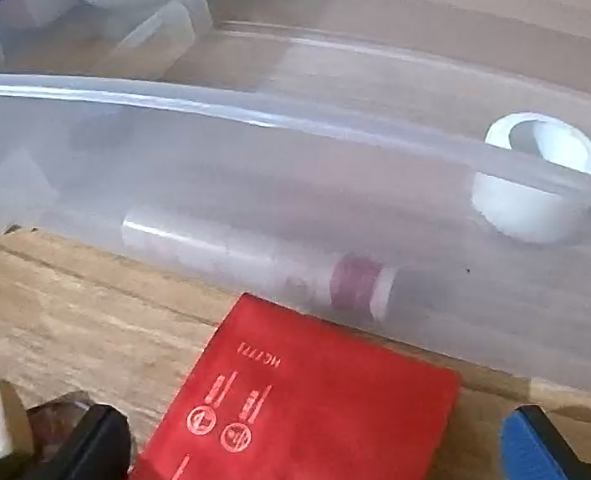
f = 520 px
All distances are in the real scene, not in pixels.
**Question:** Tell me how far it is between the spot at (190,62) and the spot at (38,246).
**Answer:** 11.8 cm

**Question:** Tell me how far it is between the spot at (232,12) and the spot at (552,410).
**Answer:** 23.5 cm

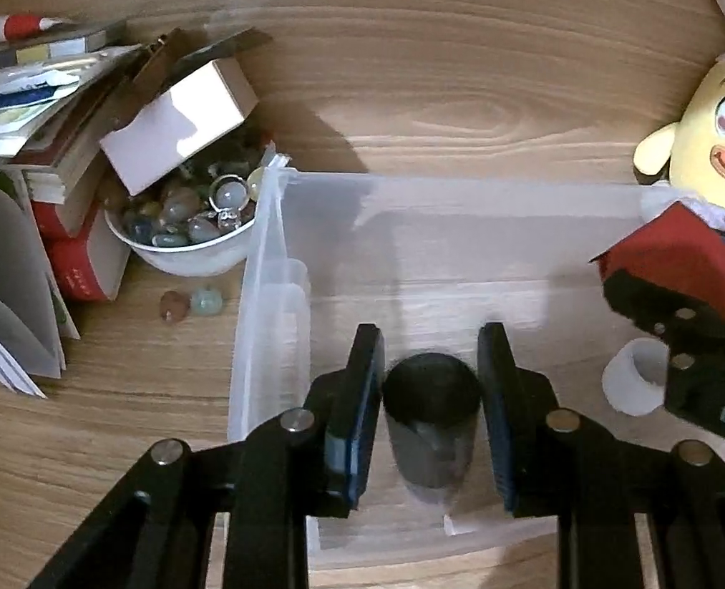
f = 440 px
**Question:** Tell me how far it is between the spot at (644,96) and the spot at (566,283).
**Answer:** 17.1 cm

**Question:** Tell me how far it is between the spot at (673,76) and the spot at (132,196).
**Answer:** 38.6 cm

